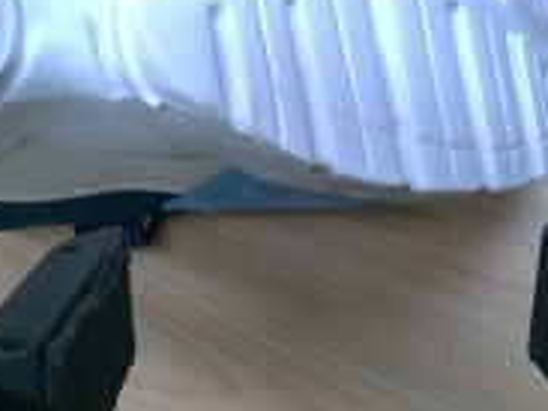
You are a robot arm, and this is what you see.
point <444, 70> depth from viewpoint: 0.133 metres
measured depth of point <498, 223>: 0.181 metres
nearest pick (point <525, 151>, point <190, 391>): point <525, 151>
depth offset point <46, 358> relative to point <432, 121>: -0.059 metres
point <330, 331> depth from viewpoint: 0.175 metres
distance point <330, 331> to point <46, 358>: 0.114 metres
